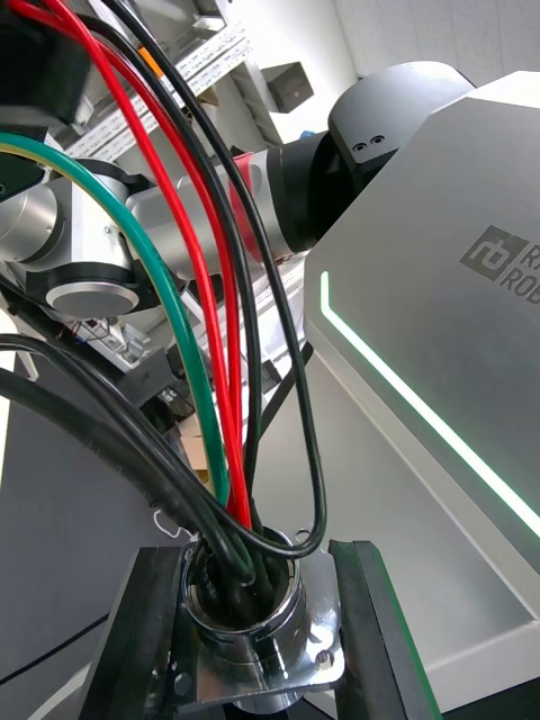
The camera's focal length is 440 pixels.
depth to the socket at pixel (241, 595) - 9.0 cm
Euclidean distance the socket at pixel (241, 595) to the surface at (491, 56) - 302.8 cm
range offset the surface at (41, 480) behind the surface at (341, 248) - 161.2 cm
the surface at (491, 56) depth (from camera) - 232.2 cm
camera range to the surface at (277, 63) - 257.9 cm
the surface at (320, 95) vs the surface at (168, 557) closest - the surface at (168, 557)
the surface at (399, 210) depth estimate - 20.5 cm
